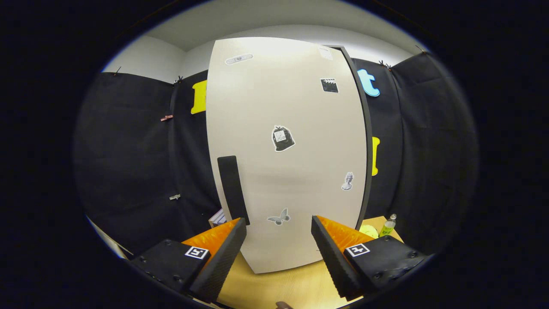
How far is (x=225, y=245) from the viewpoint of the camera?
3.53 inches

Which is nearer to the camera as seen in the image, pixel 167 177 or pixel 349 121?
pixel 349 121

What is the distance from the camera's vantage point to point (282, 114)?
0.865 feet

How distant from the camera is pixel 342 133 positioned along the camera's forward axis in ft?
0.93

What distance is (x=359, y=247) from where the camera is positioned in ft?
0.22

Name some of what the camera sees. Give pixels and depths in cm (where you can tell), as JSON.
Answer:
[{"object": "wooden table", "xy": [283, 287]}, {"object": "small bottle", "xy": [388, 225], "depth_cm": 48.8}, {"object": "black handle", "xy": [233, 189]}, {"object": "shoe cabinet door", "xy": [287, 150], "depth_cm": 27.4}]

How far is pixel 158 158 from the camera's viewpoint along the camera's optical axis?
0.72m

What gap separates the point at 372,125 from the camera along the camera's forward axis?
76.9 cm

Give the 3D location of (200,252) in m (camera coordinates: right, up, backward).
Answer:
(-0.055, -0.074, -0.066)

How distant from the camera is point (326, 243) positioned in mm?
95

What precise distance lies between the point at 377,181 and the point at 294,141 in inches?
36.42

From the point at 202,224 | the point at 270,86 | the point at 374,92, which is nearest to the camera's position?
the point at 270,86

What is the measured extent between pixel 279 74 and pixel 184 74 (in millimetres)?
1181

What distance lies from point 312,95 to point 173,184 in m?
1.07

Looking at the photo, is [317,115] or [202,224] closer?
[317,115]

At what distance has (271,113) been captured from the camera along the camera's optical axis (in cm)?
26.1

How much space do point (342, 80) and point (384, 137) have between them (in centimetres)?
77.0

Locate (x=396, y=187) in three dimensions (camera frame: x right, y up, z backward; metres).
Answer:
(0.950, -0.250, -0.812)
